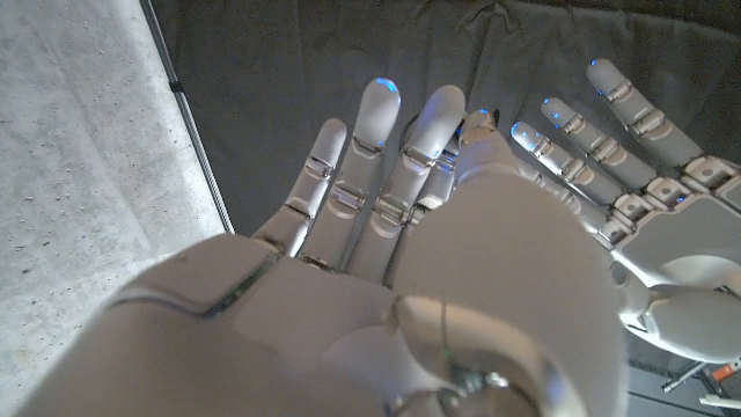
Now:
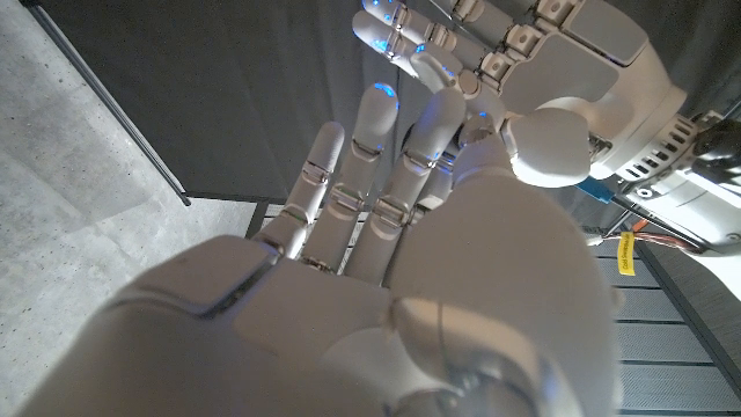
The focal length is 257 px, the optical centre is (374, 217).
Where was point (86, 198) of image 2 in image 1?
[158, 234]
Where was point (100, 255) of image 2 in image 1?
hidden
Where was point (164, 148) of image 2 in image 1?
[232, 202]
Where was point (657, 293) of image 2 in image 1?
out of view
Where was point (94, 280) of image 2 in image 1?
hidden
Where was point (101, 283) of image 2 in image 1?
hidden
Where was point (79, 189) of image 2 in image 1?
[156, 225]
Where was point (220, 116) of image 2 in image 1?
[285, 185]
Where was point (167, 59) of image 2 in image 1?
[257, 138]
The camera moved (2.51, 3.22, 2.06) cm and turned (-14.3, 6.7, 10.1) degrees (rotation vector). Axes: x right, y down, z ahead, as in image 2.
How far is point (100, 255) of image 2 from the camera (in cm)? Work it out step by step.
Match in image 1: hidden, so can't triangulate
Estimated depth: about 76.1 cm
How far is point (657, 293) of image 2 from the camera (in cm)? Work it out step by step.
Match in image 1: out of view, so can't triangulate
Estimated depth: about 187.1 cm
